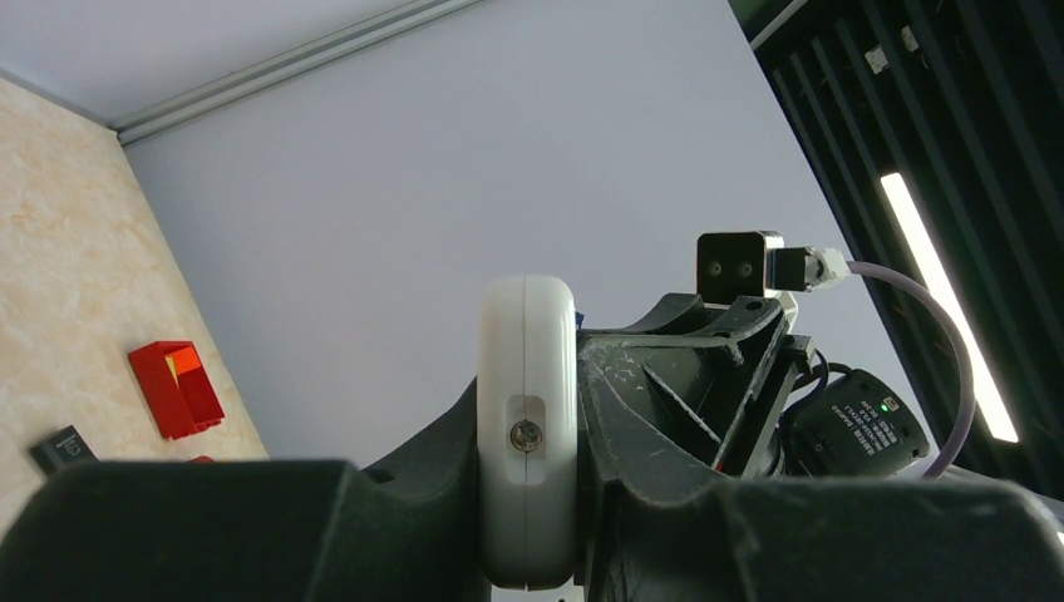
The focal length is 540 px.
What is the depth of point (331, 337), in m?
0.805
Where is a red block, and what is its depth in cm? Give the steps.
Location: (175, 383)
Opposite edges: (157, 342), (196, 432)
Size in the image = √((196 - 157)² + (432 - 342)²) = 98 px
True size ≈ 10.1 cm
Distance = focal length × true size / size in the image = 540 × 10.1 / 98 = 55.7 cm
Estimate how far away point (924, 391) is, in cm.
262.3
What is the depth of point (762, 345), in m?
0.241
